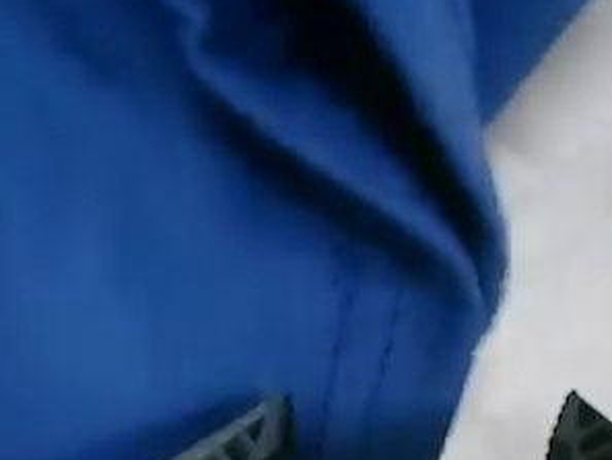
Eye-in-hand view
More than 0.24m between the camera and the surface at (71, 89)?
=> no
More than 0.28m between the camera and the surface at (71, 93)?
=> no
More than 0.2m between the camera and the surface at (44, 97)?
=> no
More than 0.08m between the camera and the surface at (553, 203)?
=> yes
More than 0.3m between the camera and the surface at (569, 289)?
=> no
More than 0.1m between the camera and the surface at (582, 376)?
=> yes
